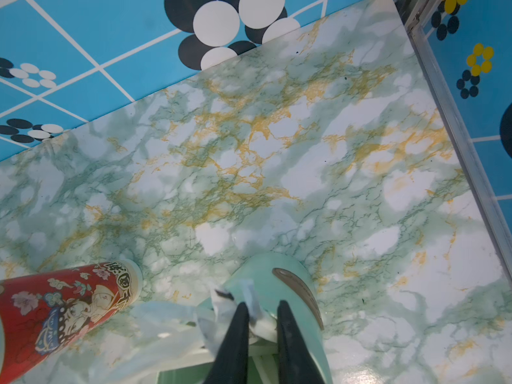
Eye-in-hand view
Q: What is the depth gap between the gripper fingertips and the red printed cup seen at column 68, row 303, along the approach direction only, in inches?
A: Estimated 2.7 in.
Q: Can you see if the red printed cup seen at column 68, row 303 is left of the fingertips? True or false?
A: true
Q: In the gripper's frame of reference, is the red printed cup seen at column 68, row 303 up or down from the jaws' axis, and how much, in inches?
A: Move 3.4 in down.
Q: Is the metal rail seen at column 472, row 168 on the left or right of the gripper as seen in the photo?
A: Pretty sure it's right.
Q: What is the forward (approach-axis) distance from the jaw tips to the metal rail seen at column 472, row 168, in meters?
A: That'd be 0.189 m.
